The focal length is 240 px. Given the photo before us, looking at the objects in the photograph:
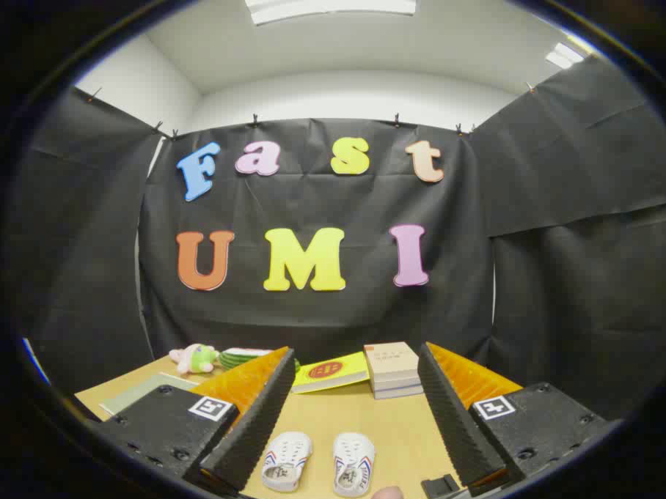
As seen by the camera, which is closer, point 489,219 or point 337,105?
point 489,219

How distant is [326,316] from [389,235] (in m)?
0.467

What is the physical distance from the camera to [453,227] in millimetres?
939

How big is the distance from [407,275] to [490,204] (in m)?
0.549

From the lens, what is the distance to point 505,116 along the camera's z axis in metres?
0.685

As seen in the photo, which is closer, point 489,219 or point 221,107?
point 489,219

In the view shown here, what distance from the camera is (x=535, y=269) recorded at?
24.82 inches

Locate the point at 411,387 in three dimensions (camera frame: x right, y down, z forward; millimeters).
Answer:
(226, 483, 568)

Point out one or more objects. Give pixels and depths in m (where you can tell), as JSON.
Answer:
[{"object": "yellow book", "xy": [329, 371], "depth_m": 0.668}, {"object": "light tan wooden table", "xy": [394, 435]}]

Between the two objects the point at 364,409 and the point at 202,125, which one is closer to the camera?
the point at 364,409

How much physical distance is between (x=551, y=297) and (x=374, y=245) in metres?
0.752

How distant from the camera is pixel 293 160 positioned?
1.038 meters

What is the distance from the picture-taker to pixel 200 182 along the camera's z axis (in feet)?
3.316

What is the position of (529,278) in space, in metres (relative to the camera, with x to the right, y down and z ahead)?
(0.736, 0.122, 0.658)

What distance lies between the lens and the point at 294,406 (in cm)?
54.9

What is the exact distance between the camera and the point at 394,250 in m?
0.953

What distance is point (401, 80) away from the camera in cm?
114.8

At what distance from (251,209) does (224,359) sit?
71.5 cm
